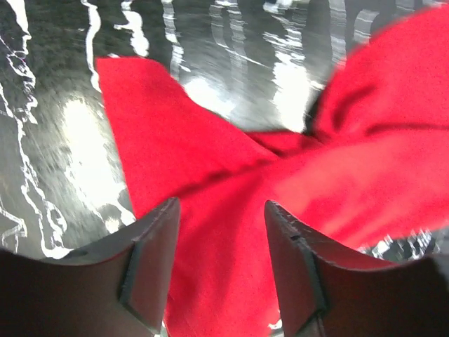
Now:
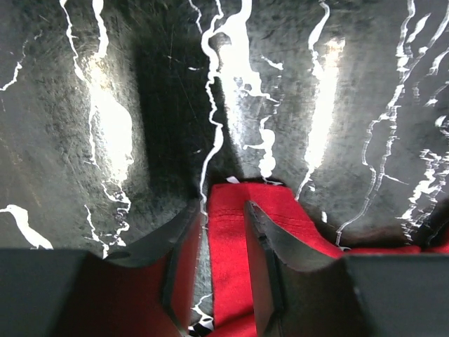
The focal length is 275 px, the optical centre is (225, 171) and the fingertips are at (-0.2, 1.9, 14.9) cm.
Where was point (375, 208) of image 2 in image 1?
[249, 91]
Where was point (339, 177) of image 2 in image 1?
[205, 59]
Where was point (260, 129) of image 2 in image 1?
[124, 11]
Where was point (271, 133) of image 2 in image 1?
[137, 15]
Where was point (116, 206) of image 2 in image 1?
[22, 80]
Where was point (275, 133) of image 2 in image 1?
[141, 16]
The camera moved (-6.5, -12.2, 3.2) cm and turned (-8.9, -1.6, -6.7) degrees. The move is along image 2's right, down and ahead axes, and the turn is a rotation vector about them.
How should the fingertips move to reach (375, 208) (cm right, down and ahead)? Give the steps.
Match in image 1: (249, 91)
Lens distortion: small
Corrected for the turn = (249, 91) rotated by (8.9, 1.6, 6.7) degrees = (271, 46)
Parallax in y = 46 - 208 = -162 px
Pixels from centre = 46 - 171 = -125 px
Depth = (focal length * move down - pixels from centre * move ahead) / parallax = (275 * (-12.2) - (-125) * 3.2) / (-162) = (-3355 - (-400)) / (-162) = -2955 / (-162) = 18.2 cm
Right of the camera = (x - centre x) * depth / focal length = (375 - 225) * 18.2 / 275 = 9.9 cm
Down from the camera = (y - centre y) * depth / focal length = (208 - 171) * 18.2 / 275 = 2.4 cm
Offset = (right, down, depth) - fingertips = (9.9, 2.4, 18.2) - (-0.2, 1.9, 14.9) = (10.1, 0.5, 3.3) cm
Would closing now pinch that exact spot? no
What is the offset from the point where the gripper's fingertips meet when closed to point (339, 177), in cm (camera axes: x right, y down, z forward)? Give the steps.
Match in image 1: (205, 59)
Lens distortion: small
Corrected for the turn = (205, 59) rotated by (8.9, 1.6, 6.7) degrees = (228, 4)
Parallax in y = 4 - 177 = -173 px
Pixels from centre = 4 - 171 = -167 px
Depth = (focal length * move down - pixels from centre * move ahead) / parallax = (275 * (-12.2) - (-167) * 3.2) / (-173) = (-3355 - (-534.4)) / (-173) = -2820.6 / (-173) = 16.3 cm
Right of the camera = (x - centre x) * depth / focal length = (339 - 225) * 16.3 / 275 = 6.8 cm
Down from the camera = (y - centre y) * depth / focal length = (177 - 171) * 16.3 / 275 = 0.4 cm
Offset = (right, down, depth) - fingertips = (6.8, 0.4, 16.3) - (-0.2, 1.9, 14.9) = (7.0, -1.5, 1.4) cm
Would closing now pinch that exact spot? no
